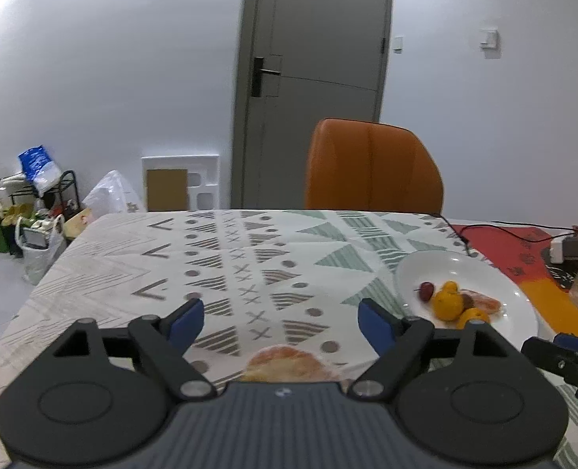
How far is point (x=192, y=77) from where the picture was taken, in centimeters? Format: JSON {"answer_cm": 136.3}
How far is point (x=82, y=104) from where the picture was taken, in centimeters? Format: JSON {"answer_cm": 125.4}
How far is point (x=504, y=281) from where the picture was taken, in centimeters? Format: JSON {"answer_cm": 33.1}
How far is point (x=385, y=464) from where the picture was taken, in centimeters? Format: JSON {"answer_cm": 3.7}
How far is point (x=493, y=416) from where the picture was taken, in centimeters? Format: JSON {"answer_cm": 4.2}
